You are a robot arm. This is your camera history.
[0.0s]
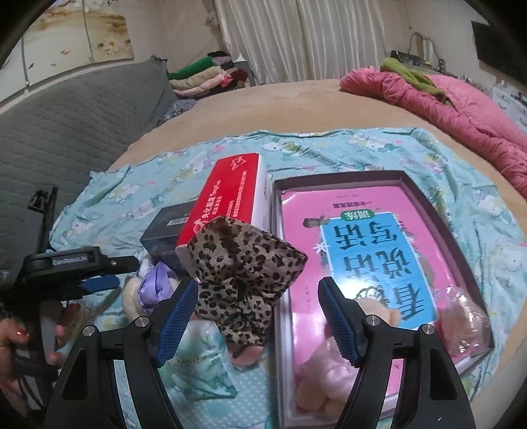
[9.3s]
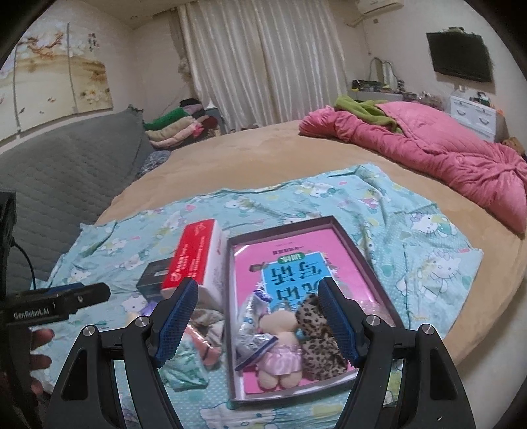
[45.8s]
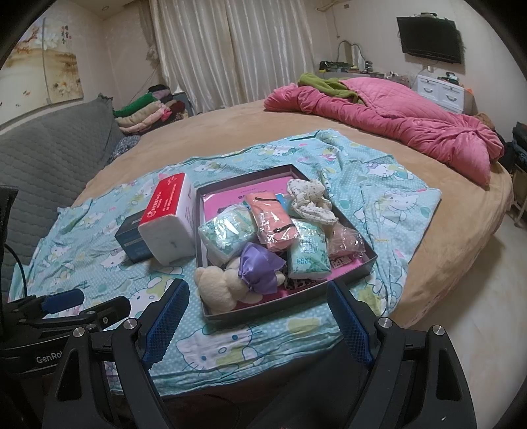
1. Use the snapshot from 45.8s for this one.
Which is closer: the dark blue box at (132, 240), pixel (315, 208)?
Pixel (315, 208)
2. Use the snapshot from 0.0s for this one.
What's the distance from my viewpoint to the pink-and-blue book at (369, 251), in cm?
21.4 centimetres
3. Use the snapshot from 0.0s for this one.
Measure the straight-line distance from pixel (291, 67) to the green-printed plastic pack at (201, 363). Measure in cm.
290.8 centimetres
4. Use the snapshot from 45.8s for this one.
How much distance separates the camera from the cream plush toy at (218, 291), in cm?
21.3 centimetres
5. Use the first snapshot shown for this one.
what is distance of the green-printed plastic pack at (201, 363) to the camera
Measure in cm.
12.7 centimetres
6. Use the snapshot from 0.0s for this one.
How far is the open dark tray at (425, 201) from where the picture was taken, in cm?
21.9 centimetres
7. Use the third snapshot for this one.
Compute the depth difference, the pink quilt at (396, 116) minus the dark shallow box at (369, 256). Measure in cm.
29.1 centimetres
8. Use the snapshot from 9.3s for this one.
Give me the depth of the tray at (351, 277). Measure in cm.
30.5 centimetres
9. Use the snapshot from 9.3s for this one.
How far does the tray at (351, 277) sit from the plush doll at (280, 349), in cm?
17.5 centimetres
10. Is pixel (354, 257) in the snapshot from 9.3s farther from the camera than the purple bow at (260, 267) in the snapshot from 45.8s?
Yes
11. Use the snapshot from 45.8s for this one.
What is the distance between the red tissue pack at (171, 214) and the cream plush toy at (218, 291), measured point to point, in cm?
13.7 centimetres
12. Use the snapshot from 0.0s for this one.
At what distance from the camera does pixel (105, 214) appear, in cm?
41.4 centimetres
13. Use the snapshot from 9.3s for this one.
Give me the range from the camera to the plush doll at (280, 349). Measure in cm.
20.1 centimetres
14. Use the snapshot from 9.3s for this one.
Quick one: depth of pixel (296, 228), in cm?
41.1 centimetres
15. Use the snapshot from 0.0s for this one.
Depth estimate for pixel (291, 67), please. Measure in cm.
203.0 centimetres
